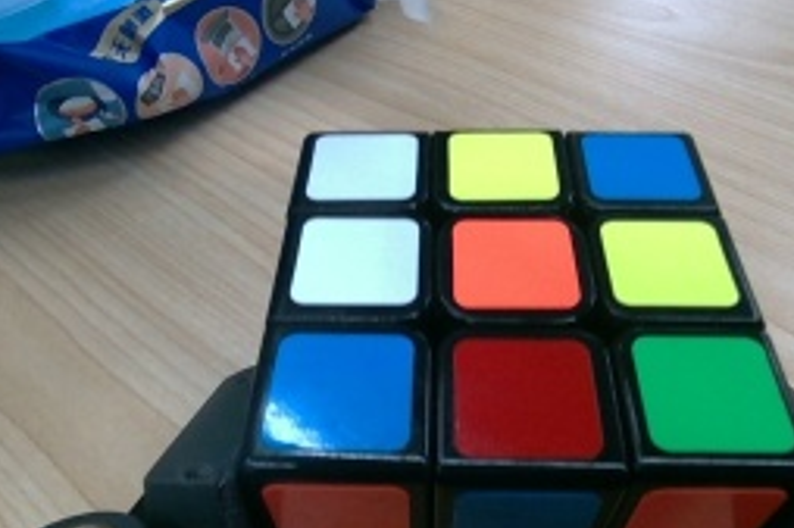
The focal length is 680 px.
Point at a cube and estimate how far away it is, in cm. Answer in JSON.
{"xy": [514, 348], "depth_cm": 7.1}
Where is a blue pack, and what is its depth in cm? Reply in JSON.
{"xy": [14, 67], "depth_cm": 15.6}
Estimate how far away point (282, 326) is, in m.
0.074
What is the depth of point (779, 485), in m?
0.066
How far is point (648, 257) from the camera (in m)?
0.080
